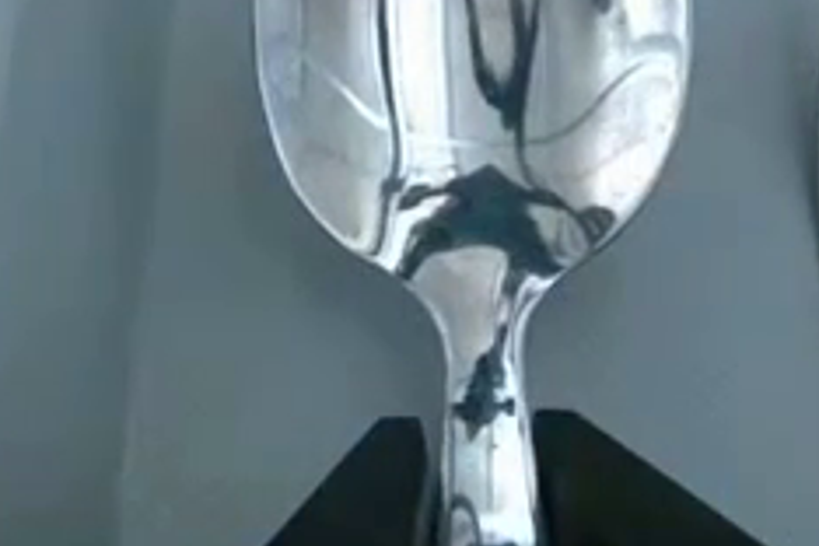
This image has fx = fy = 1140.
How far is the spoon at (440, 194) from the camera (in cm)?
10.2
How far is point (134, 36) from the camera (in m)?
0.126
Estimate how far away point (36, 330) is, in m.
0.101
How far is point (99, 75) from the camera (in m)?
0.119
